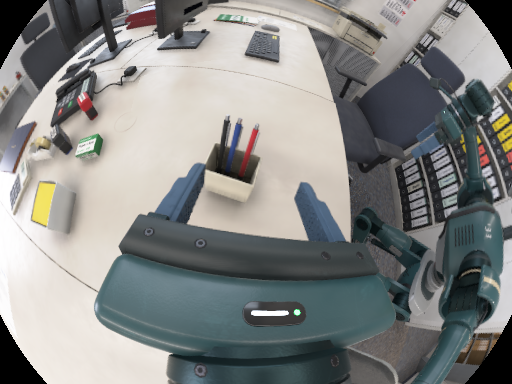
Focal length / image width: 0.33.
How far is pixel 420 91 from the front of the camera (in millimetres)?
480

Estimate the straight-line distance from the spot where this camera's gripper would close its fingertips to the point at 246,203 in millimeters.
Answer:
172

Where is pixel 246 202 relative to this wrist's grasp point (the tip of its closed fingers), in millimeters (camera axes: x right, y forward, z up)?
(-15, 170, -29)

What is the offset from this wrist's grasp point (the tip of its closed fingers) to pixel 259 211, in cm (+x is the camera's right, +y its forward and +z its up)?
(1.0, 16.9, -4.6)

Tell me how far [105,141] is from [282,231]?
473mm

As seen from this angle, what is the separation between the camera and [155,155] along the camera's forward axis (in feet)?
1.033

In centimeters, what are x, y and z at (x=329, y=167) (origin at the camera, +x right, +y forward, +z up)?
(18.2, 39.3, 6.1)

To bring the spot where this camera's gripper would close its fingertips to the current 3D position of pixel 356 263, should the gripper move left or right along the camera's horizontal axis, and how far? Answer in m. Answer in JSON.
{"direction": "right", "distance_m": 0.048}

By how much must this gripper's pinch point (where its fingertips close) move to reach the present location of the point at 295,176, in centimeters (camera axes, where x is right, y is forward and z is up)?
(8.9, 21.1, 2.5)

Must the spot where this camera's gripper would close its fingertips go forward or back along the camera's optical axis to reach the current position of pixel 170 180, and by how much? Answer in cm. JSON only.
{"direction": "forward", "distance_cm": 15.3}

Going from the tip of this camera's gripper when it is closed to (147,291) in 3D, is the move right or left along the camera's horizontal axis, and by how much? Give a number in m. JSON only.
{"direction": "left", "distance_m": 0.028}

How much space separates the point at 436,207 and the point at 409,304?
3.641ft

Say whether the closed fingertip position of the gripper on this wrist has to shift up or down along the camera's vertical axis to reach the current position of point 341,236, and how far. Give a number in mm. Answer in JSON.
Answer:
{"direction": "down", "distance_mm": 37}

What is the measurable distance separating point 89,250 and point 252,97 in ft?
1.795

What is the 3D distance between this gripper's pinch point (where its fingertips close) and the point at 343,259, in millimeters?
105

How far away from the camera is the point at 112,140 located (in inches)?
11.91

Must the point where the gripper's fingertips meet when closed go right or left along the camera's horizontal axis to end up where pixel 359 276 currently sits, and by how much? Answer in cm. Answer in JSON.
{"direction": "right", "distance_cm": 4.8}

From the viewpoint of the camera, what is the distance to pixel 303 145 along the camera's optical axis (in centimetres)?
39.8

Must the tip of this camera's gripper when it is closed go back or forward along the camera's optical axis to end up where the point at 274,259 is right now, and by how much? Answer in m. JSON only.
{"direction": "back", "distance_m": 0.094}

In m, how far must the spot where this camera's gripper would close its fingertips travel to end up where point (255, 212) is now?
0.173
